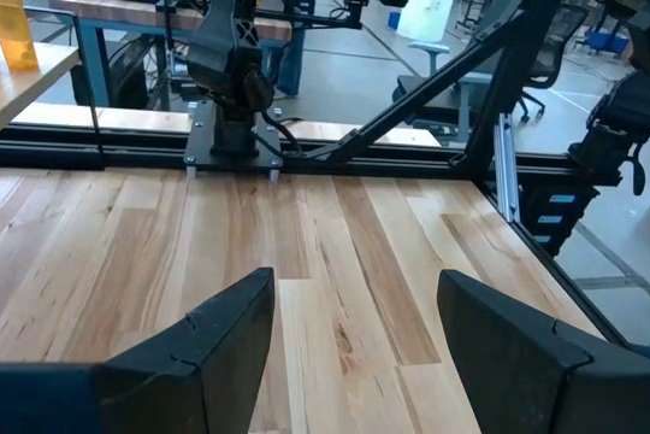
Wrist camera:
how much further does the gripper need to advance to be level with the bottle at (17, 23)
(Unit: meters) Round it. Around 0.26 m to go.
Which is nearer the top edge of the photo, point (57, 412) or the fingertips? The fingertips are nearer the top of the photo than point (57, 412).
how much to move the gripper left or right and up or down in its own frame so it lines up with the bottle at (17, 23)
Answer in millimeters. It's 269 mm left and 99 mm up in the gripper's frame.
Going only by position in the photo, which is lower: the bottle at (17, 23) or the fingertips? In the photo, the fingertips appear lower than the bottle at (17, 23).
